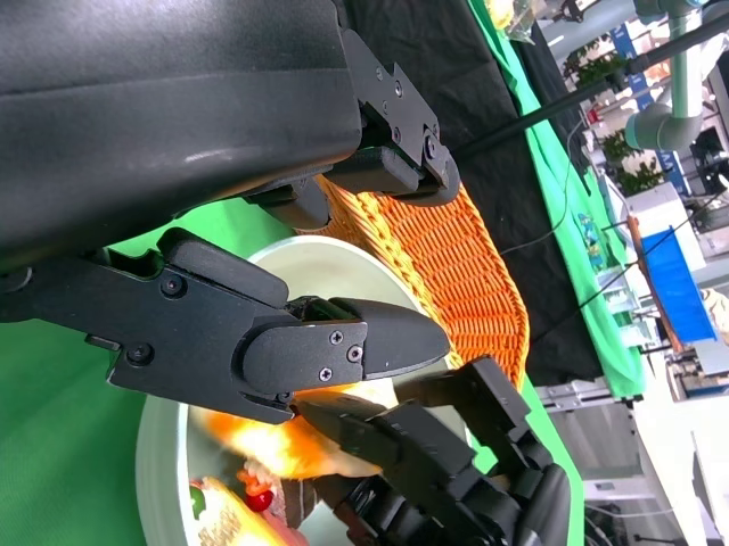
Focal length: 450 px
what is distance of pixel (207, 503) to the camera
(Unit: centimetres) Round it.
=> 19
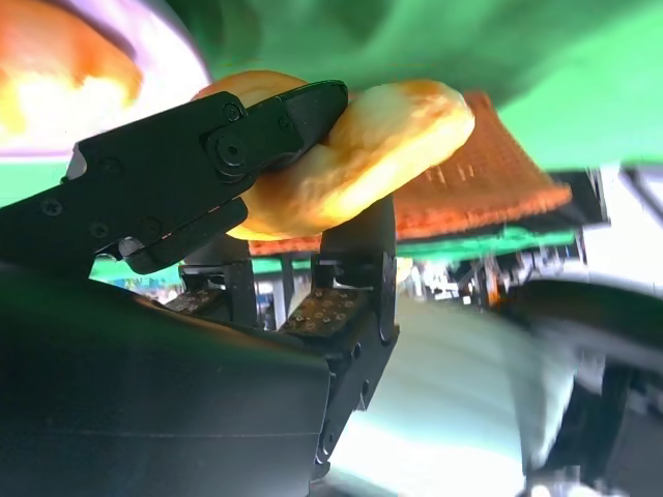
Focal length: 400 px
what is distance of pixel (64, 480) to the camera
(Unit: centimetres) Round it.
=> 5
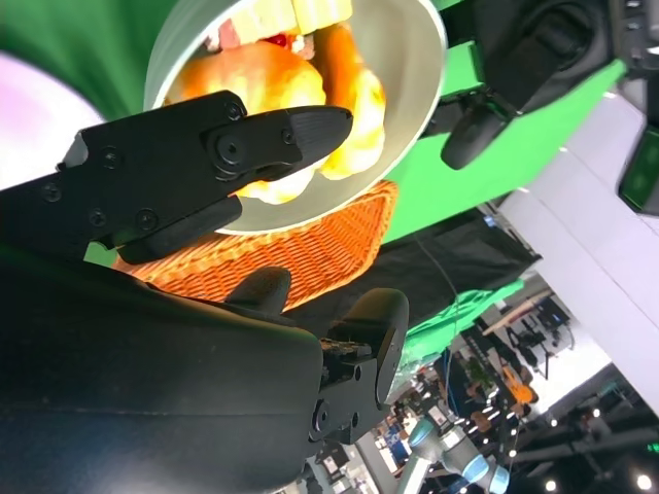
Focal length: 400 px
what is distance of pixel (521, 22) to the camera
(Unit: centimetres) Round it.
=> 23
